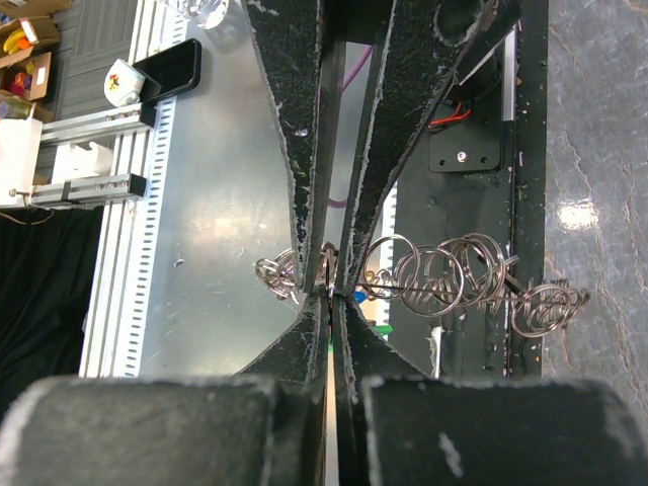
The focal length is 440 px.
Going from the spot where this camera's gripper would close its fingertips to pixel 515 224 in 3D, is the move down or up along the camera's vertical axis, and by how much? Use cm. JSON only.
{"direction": "up", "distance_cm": 3.6}

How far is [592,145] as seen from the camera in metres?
0.38

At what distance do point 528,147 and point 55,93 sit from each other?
8.506 feet

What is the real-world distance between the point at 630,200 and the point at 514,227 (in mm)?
95

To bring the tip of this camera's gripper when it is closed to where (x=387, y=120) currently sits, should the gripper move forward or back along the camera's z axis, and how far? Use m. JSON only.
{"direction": "back", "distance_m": 0.057}

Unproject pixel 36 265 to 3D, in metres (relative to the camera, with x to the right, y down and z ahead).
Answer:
(-0.551, 0.044, 0.850)

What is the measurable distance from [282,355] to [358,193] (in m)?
0.04

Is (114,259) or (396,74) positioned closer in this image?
(396,74)

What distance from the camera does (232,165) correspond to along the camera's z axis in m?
0.58

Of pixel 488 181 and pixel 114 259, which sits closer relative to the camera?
pixel 488 181

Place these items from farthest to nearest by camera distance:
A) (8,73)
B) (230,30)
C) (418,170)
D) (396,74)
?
(8,73)
(230,30)
(418,170)
(396,74)

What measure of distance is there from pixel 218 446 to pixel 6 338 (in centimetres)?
99.7

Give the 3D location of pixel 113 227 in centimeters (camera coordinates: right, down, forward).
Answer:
(-31.9, -2.4, 67.1)

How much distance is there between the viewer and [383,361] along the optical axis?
8.3 cm

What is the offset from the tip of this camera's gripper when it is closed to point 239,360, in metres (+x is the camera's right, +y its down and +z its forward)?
(-0.103, 0.123, 0.375)

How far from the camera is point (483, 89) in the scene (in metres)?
0.42

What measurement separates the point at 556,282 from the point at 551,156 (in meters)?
0.12

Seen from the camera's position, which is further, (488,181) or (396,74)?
(488,181)

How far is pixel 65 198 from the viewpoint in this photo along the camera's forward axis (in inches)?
27.59

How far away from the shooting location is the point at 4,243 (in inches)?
32.21

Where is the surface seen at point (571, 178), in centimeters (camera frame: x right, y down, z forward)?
(22.4, -5.8, 38.5)

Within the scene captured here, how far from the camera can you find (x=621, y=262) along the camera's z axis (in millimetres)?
357

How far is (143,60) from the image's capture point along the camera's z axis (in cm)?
68.2

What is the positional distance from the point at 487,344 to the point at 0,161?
0.79m

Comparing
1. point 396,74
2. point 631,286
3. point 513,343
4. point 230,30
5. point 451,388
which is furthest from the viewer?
point 230,30

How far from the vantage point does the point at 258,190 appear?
1.805 feet

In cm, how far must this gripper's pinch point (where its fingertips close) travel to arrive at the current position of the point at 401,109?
7.6
